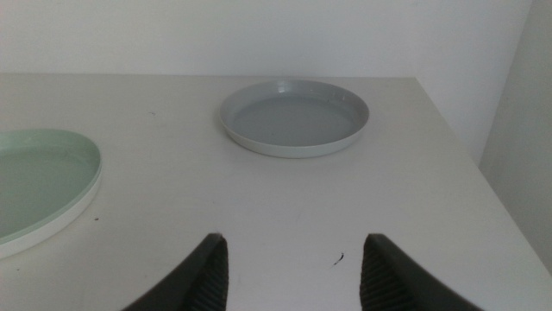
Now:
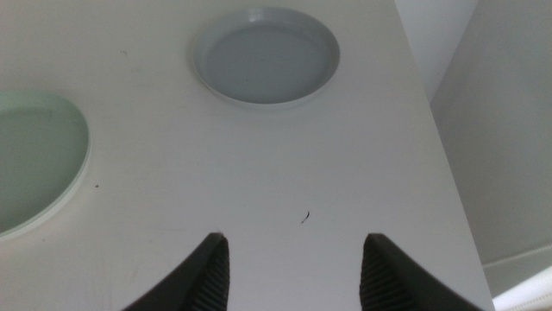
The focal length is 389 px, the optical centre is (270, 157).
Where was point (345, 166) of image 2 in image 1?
[384, 210]
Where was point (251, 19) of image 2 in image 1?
[279, 91]
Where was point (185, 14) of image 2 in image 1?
[216, 89]
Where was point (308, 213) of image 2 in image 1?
[342, 255]
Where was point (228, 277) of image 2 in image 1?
on the gripper
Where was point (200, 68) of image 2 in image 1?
[225, 123]
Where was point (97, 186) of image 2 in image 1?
[96, 219]
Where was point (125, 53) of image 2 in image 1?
[153, 113]
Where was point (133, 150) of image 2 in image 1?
[143, 188]
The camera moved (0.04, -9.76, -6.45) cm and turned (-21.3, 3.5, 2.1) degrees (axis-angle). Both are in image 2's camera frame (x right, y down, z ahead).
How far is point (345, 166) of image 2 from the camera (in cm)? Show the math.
Match in image 1: (384, 210)
Lens distortion: small
Corrected for the turn = (384, 210) rotated by (21.3, -3.5, -2.1) degrees = (360, 60)
Parallax in y = 60 - 166 = -106 px
Pixels from centre = 60 - 157 = -97 px
Depth = (focal length × move down - pixels from centre × move ahead) / parallax = (389 × (-9.76) - (-97) × (-6.45)) / (-106) = (-3796.64 - 625.65) / (-106) = -4422.29 / (-106) = 41.7 cm
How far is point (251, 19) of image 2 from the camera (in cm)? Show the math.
Match in image 1: (279, 91)
Lens distortion: small
Corrected for the turn = (279, 91) rotated by (21.3, -3.5, -2.1) degrees = (249, -76)
Parallax in y = -76 - 19 = -95 px
Pixels from centre = -76 - 157 = -233 px
Depth = (focal length × move down - pixels from centre × move ahead) / parallax = (389 × (-9.76) - (-233) × (-6.45)) / (-95) = (-3796.64 - 1502.85) / (-95) = -5299.49 / (-95) = 55.8 cm
